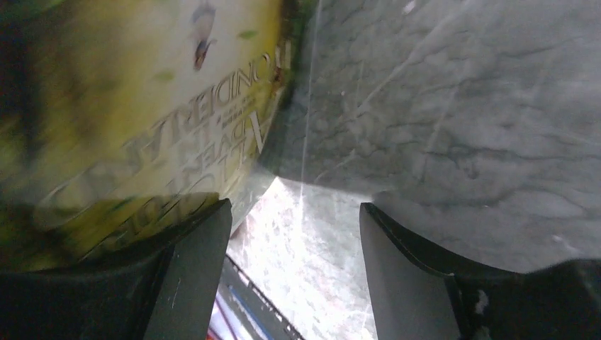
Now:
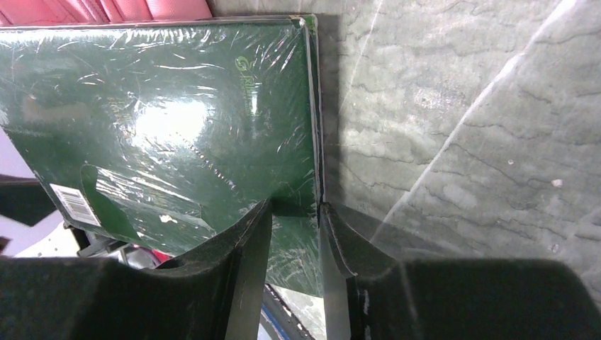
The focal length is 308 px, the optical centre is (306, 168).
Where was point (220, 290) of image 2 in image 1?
on the gripper
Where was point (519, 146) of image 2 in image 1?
[328, 82]
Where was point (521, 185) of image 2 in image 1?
[335, 102]
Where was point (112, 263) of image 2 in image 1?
on the gripper
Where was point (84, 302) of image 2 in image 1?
on the gripper
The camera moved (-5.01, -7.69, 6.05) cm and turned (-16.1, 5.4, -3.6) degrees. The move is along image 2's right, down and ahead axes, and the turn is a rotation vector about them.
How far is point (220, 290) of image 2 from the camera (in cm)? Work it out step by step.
In image 1: it moves with the camera, so can't triangulate
Estimated depth ≈ 6.4 cm
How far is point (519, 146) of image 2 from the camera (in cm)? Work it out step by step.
In image 1: (328, 82)
Lens distortion: small
Without the rotation = (328, 82) rotated by (16.1, -5.4, 3.6) degrees = (309, -21)
Parallax in x = 309 - 519 = -210 px
Pixels from centre = 309 - 306 = 3 px
Depth = (focal length * move right - pixels from centre * move ahead) / parallax = (308 * (-5.01) - 3 * 6.05) / (-210) = (-1543.08 - 18.15) / (-210) = -1561.23 / (-210) = 7.4 cm
